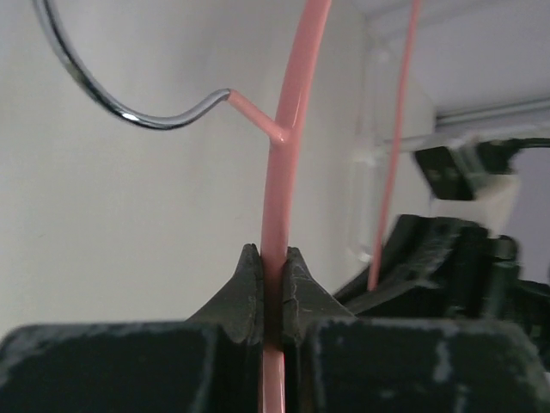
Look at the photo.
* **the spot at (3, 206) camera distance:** 26.2 cm
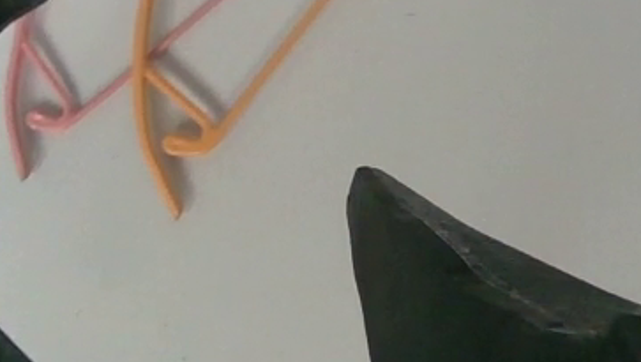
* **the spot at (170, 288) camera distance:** 42.8 cm
